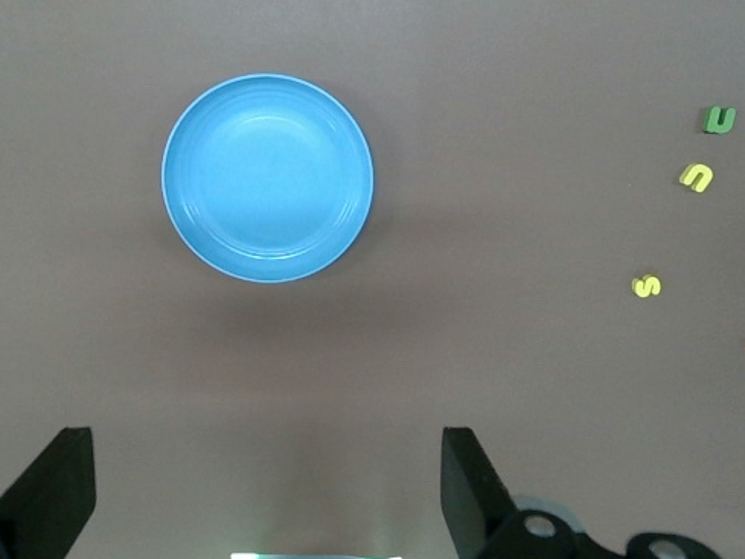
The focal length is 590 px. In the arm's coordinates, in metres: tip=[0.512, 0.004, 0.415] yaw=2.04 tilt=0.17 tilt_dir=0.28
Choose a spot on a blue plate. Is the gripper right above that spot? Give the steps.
Blue plate: pixel (265, 157)
Where the gripper would land: (308, 174)
Offset right in the picture: about -0.041 m
Offset up in the picture: about 0.016 m
Picture right, in the arm's axes = (cos(yaw), sin(yaw)) = (cos(2.04), sin(2.04)) = (-0.452, 0.892)
Picture up, in the arm's axes = (-sin(yaw), cos(yaw)) = (-0.892, -0.452)
Move = offset right * picture right + offset up * picture up = -0.041 * (-0.452, 0.892) + 0.016 * (-0.892, -0.452) = (0.004, -0.044) m
Target = tip + move = (0.512, 0.004) + (0.004, -0.044) = (0.516, -0.040) m
Distance to move = sqrt(0.004^2 + (-0.044)^2) = 0.044 m
Lined up (within 0.02 m)? 0.044 >= 0.02, so no
